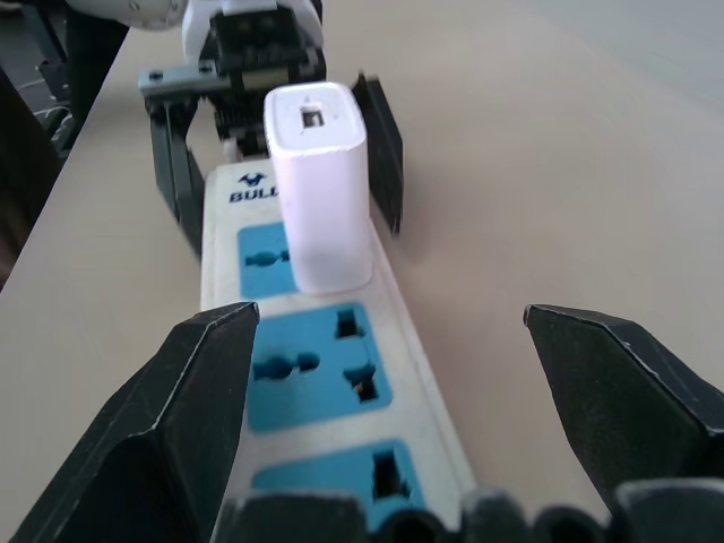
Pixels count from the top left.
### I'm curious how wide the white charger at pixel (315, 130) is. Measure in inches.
about 1.0 in

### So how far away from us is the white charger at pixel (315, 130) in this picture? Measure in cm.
about 12.5 cm

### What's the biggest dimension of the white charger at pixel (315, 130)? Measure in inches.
about 2.6 in

